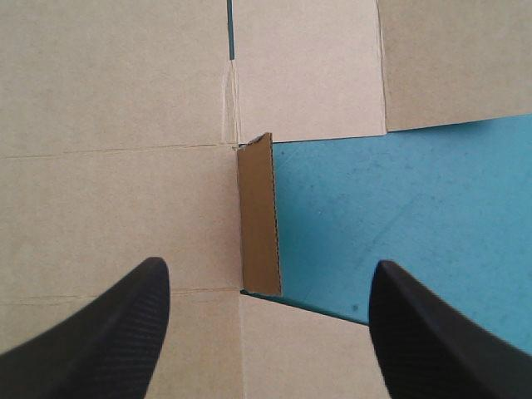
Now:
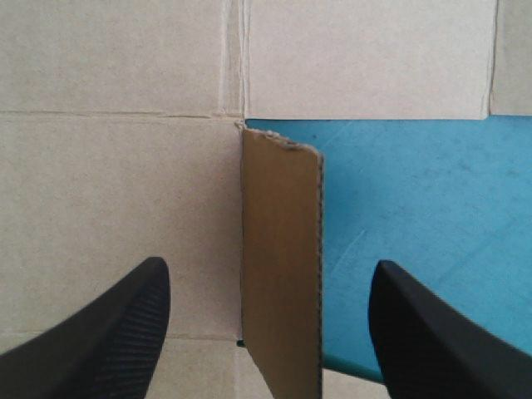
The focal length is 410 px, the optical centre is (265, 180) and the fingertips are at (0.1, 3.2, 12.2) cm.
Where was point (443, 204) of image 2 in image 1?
[368, 190]
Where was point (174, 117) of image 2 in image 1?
[195, 147]
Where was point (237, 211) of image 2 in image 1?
[236, 202]
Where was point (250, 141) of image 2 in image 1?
[241, 153]
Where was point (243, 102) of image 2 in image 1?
[237, 134]
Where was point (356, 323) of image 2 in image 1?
[320, 277]
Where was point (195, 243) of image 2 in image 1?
[210, 226]
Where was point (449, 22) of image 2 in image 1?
[355, 80]
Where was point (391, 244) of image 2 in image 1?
[338, 220]
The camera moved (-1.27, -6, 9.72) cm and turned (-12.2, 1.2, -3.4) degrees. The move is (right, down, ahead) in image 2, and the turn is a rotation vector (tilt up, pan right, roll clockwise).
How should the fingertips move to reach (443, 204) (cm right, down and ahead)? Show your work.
In image 1: (368, 190)
Lens distortion: small
With the camera's turn undone = (368, 190) rotated by (12.2, -1.2, 3.4) degrees = (362, 108)
Parallax in y = 108 - 204 = -96 px
Pixels from centre = 108 - 180 = -72 px
Depth = (focal length * move down - pixels from centre * move ahead) / parallax = (410 * (-6) - (-72) * 9.72) / (-96) = (-2460 - (-699.84)) / (-96) = -1760.16 / (-96) = 18.3 cm
Right of the camera = (x - centre x) * depth / focal length = (443 - 265) * 18.3 / 410 = 7.9 cm
Down from the camera = (y - centre y) * depth / focal length = (204 - 180) * 18.3 / 410 = 1.1 cm
From the fingertips = (right, down, depth) - fingertips = (7.9, 1.1, 18.3) - (0.1, 3.2, 12.2) = (7.8, -2.1, 6.1) cm
Between the fingers? no
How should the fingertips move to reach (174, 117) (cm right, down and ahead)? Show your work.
In image 1: (195, 147)
Lens distortion: small
With the camera's turn undone = (195, 147) rotated by (12.2, -1.2, 3.4) degrees = (188, 51)
Parallax in y = 51 - 117 = -66 px
Pixels from centre = 51 - 180 = -129 px
Depth = (focal length * move down - pixels from centre * move ahead) / parallax = (410 * (-6) - (-129) * 9.72) / (-66) = (-2460 - (-1253.88)) / (-66) = -1206.12 / (-66) = 18.3 cm
Right of the camera = (x - centre x) * depth / focal length = (174 - 265) * 18.3 / 410 = -4.1 cm
Down from the camera = (y - centre y) * depth / focal length = (117 - 180) * 18.3 / 410 = -2.8 cm
From the fingertips = (right, down, depth) - fingertips = (-4.1, -2.8, 18.3) - (0.1, 3.2, 12.2) = (-4.2, -6.0, 6.1) cm
Between the fingers? no
